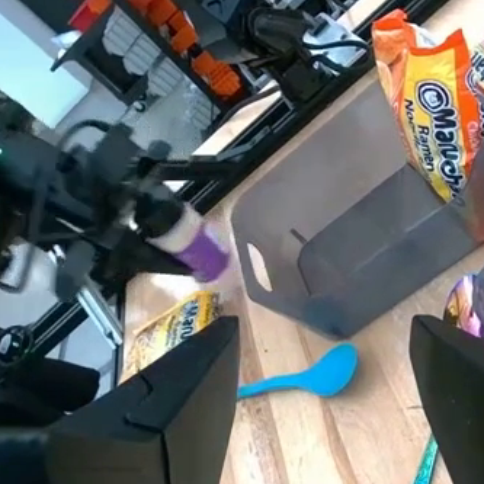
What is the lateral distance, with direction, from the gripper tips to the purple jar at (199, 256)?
8.6 centimetres left

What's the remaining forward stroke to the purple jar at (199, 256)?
32.5 centimetres

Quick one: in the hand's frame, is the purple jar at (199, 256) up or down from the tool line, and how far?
10.5 centimetres down

